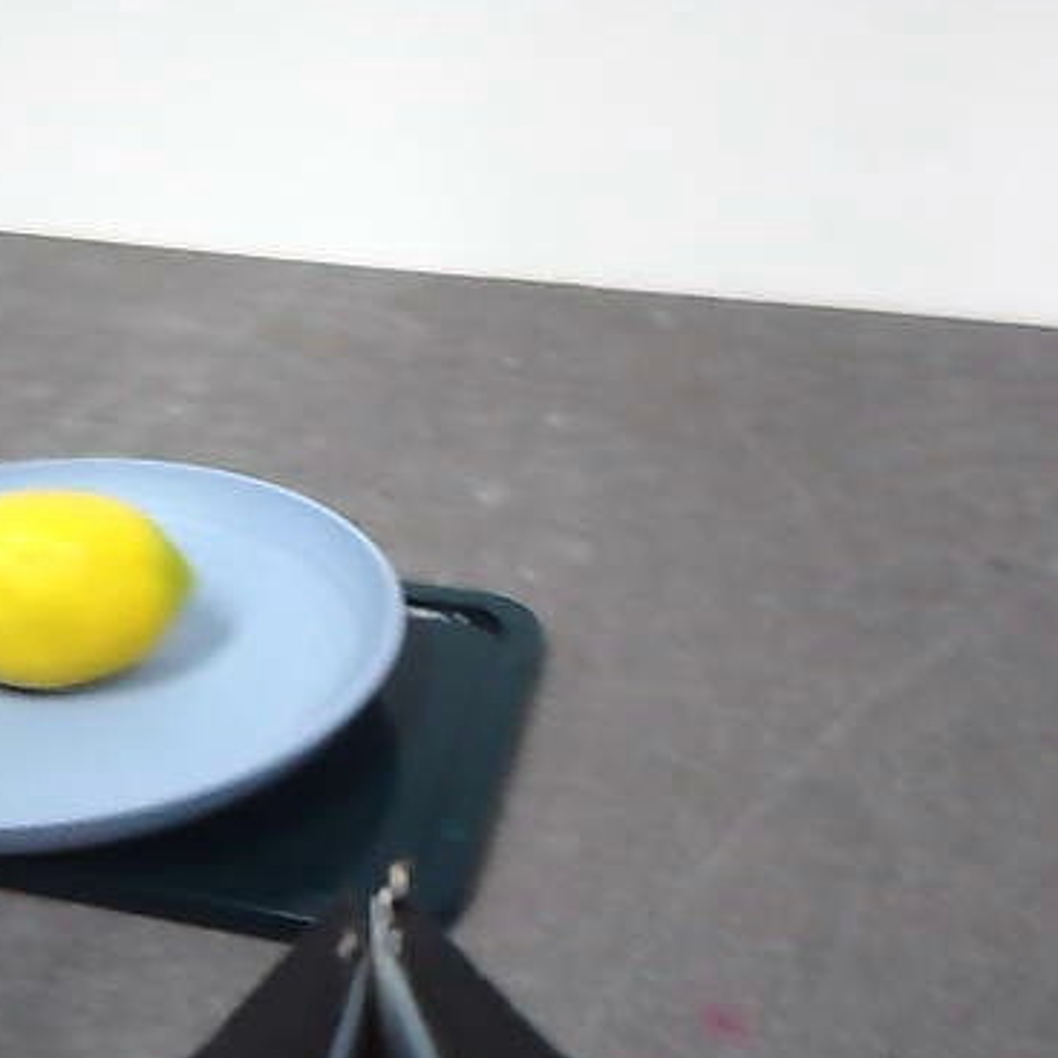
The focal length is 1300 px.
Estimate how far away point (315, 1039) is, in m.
0.10
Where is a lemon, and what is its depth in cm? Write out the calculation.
Location: (50, 586)
Edge pixels: (46, 491), (46, 687)
Span in pixels = 687 − 491 = 196 px
Actual span ≈ 5.4 cm
Distance from the camera = focal length × actual span / span in pixels = 1300 × 5.4 / 196 = 35.8 cm
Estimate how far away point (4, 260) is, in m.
0.74
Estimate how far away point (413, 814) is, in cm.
33.9
